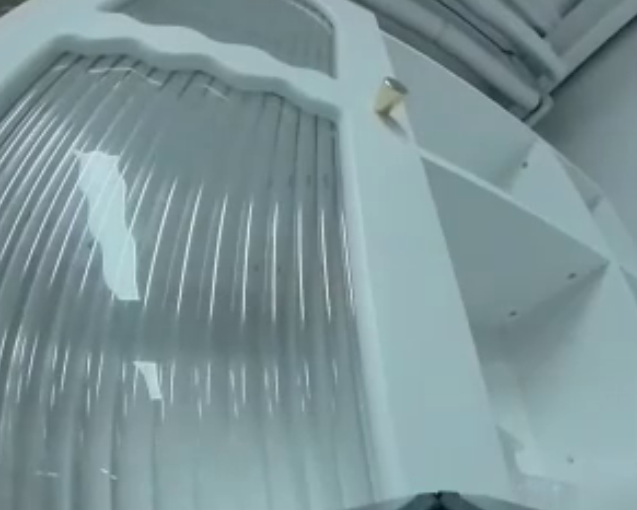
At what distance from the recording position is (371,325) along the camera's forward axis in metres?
0.134

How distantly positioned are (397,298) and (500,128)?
0.548m

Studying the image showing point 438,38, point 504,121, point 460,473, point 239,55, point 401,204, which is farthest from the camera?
point 438,38

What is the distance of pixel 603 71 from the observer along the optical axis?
3.162 ft

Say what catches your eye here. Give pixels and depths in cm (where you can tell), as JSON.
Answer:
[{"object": "small knob", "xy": [388, 101], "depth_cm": 22.5}, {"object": "white cabinet door", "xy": [119, 331]}]

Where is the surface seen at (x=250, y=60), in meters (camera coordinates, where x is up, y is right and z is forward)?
(0.125, -0.048, 0.216)

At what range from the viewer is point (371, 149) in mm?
196

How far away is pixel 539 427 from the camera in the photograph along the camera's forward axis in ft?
1.264

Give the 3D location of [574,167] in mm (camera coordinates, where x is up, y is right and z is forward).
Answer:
(222, 523, 580)

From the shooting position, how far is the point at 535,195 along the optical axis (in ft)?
1.718

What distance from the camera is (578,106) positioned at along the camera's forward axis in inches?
41.13

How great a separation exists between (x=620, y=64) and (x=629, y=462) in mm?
1428

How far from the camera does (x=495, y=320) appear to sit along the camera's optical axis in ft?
1.584

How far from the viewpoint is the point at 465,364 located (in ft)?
0.420

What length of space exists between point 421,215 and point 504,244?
22.0 centimetres

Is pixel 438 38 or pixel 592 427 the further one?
pixel 438 38

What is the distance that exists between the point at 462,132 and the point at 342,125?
1.433 ft

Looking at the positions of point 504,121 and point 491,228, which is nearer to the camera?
point 491,228
